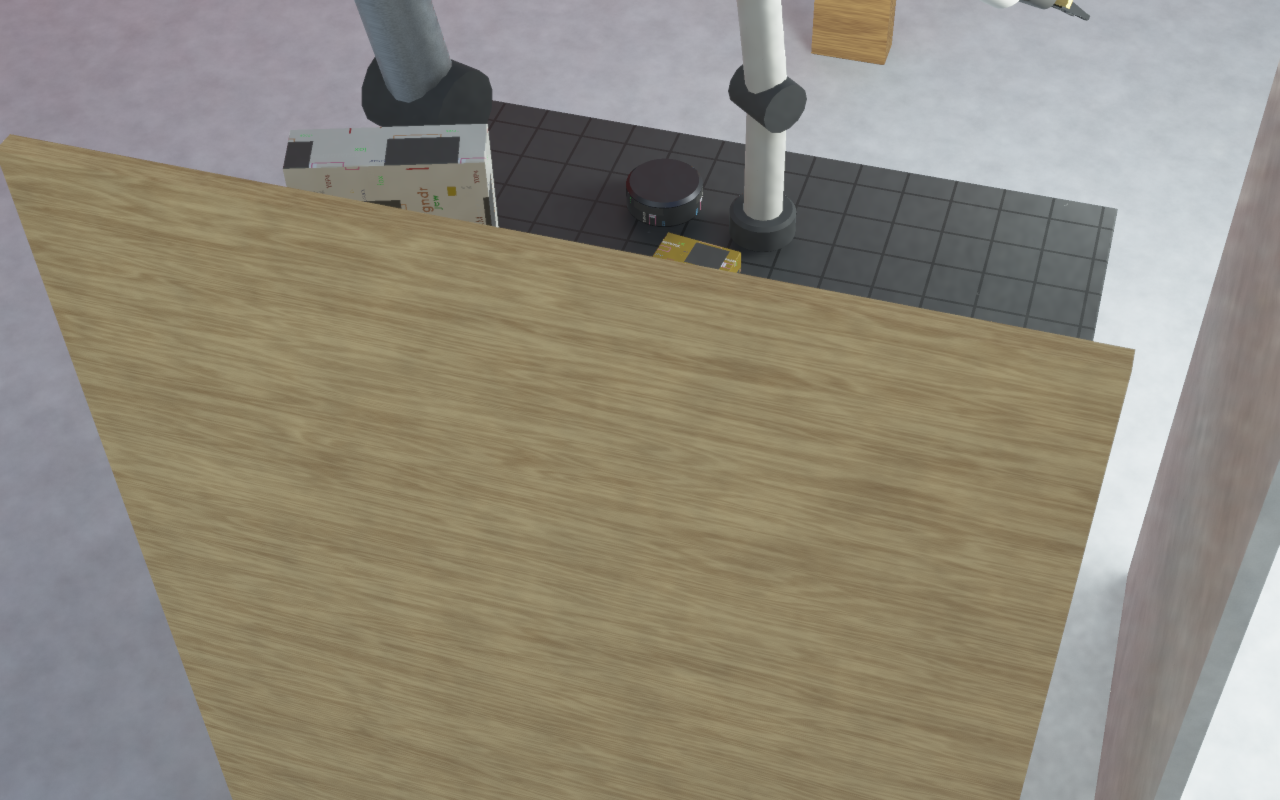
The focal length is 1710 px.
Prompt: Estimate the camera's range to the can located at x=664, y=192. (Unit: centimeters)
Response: 187

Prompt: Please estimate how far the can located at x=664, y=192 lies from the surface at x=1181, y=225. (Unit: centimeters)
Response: 128

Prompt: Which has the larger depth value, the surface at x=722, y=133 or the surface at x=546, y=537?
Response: surface at x=722, y=133

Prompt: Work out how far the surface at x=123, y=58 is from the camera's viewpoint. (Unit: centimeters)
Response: 321

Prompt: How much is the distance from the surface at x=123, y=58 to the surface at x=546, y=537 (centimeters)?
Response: 220

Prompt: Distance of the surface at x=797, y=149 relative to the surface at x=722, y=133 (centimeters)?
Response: 14

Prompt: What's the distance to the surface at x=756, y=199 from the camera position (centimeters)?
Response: 182

